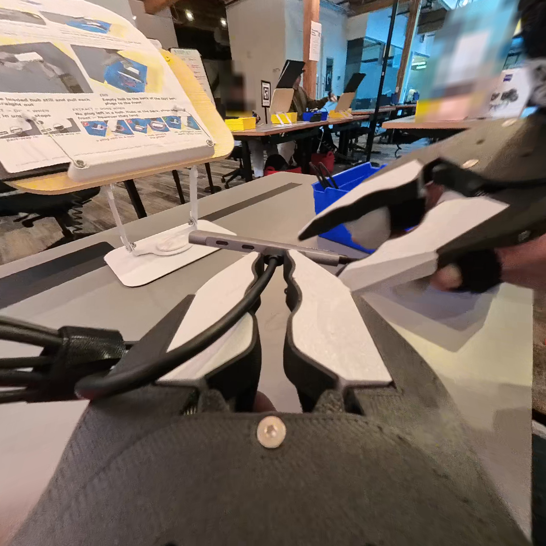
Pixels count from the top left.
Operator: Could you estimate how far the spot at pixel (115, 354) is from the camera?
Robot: Relative to the camera, the spot at pixel (115, 354) sits at a depth of 0.098 m.
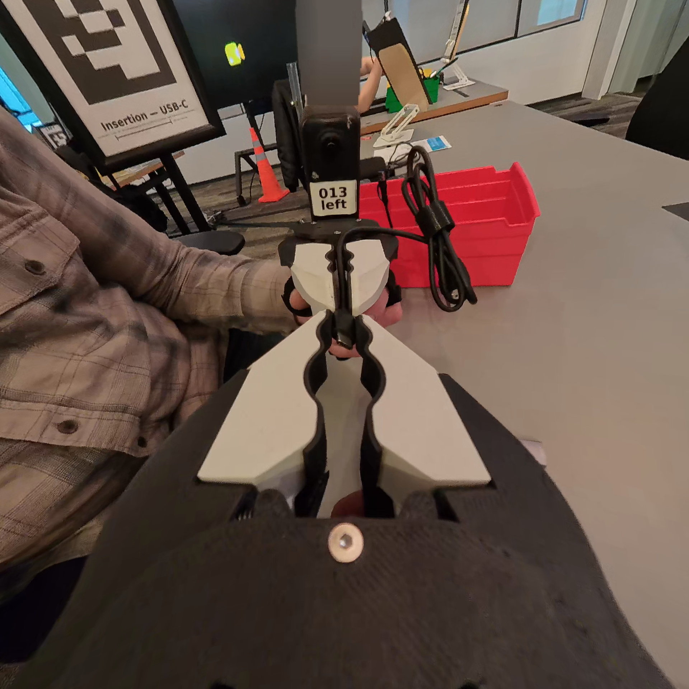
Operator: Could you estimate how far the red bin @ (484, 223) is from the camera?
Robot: Relative to the camera, the red bin @ (484, 223) sits at a depth of 0.348 m.
